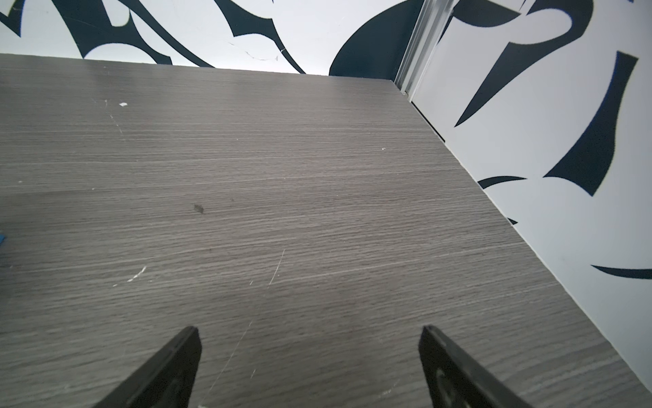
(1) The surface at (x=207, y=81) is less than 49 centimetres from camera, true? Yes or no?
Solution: Yes
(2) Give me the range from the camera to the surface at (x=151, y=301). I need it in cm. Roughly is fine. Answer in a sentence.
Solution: Along the camera's viewing axis, the surface at (x=151, y=301) is 14 centimetres out.
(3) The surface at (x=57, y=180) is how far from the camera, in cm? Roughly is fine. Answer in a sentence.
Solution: From the viewpoint of this photo, the surface at (x=57, y=180) is 19 centimetres away.
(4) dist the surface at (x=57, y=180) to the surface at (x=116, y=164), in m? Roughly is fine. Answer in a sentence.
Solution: The Euclidean distance from the surface at (x=57, y=180) to the surface at (x=116, y=164) measures 0.04 metres.
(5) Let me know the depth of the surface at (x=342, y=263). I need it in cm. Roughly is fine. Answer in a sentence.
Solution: In this image, the depth of the surface at (x=342, y=263) is roughly 18 centimetres.
